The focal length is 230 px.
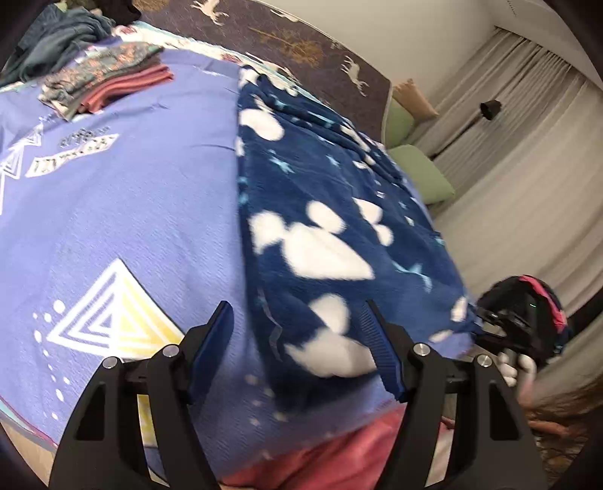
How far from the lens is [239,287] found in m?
0.12

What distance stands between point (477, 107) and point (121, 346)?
1.94 meters

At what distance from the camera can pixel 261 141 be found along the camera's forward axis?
0.21m

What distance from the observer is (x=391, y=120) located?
4.398 ft

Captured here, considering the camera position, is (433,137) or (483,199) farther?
(433,137)

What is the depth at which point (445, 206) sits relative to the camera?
1.27 m

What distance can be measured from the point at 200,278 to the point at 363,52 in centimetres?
165.5

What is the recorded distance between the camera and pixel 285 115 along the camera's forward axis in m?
0.31

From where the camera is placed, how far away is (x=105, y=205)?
10.3cm

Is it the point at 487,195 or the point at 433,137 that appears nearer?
the point at 487,195

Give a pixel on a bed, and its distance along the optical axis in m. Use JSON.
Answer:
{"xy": [124, 196], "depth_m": 0.114}

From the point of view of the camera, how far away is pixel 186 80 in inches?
11.63

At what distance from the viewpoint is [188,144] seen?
0.18 metres

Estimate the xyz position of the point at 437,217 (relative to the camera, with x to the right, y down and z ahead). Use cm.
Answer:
(89.5, -18.1, 131.8)

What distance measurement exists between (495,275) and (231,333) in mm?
1410

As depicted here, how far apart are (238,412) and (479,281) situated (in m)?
1.42

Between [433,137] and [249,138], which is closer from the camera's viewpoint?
[249,138]

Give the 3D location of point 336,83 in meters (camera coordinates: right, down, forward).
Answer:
(0.206, -0.909, 1.069)

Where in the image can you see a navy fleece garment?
(324, 211)
